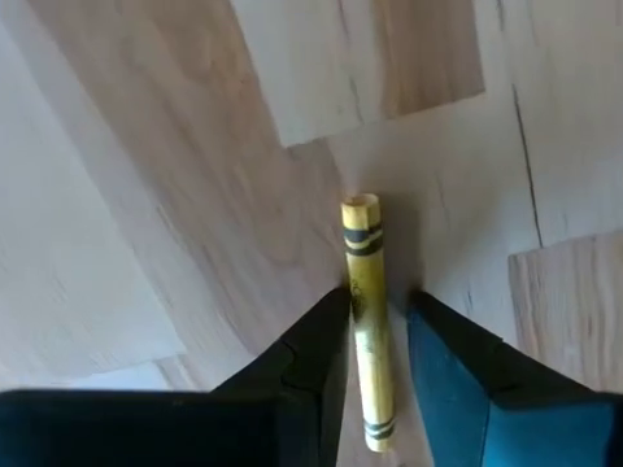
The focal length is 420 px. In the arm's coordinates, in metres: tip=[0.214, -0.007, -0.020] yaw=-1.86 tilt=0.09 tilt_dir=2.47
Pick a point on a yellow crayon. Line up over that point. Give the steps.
Yellow crayon: at (360, 206)
Spot straight below the gripper: (382, 310)
Error right in the image ≈ -0.007 m
Error up in the image ≈ 0.032 m
Image right, in the arm's axes = (cos(yaw), sin(yaw)) = (cos(-1.86), sin(-1.86)) = (-0.285, -0.958)
Image up, in the arm's axes = (-sin(yaw), cos(yaw)) = (0.958, -0.285)
Move = error right × image right + error up × image up = -0.007 × (-0.285, -0.958) + 0.032 × (0.958, -0.285) = (0.033, -0.002) m
Target = tip + move = (0.214, -0.007) + (0.033, -0.002) = (0.247, -0.009) m
Length of the move = √(0.033² + (-0.002)²) = 0.033 m
Lined up before moving (within 0.02 m)? 0.033 ≥ 0.02, so no
